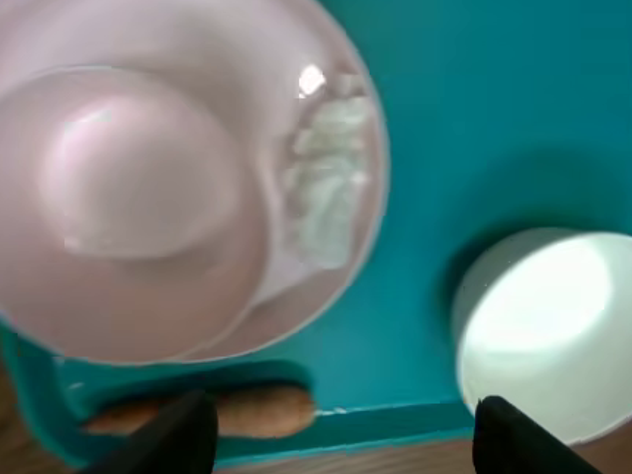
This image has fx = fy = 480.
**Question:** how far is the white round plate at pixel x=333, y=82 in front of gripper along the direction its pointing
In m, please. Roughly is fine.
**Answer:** about 0.15 m

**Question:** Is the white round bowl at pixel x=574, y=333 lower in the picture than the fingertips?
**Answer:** no

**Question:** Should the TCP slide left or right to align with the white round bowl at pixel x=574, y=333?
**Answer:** right

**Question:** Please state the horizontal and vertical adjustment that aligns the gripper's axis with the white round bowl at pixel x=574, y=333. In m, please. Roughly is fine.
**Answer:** 0.13 m to the right and 0.09 m down

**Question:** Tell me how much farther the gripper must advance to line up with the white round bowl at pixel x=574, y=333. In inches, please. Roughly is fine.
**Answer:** about 6 in

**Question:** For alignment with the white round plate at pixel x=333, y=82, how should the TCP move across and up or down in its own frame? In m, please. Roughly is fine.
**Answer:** 0.01 m to the left and 0.05 m up

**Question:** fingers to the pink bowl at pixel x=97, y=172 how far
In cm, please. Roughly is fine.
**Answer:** about 18 cm

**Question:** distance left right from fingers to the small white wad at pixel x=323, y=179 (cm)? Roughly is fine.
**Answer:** 1 cm to the left

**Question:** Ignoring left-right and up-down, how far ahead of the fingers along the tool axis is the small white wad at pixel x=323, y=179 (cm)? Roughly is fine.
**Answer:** about 13 cm

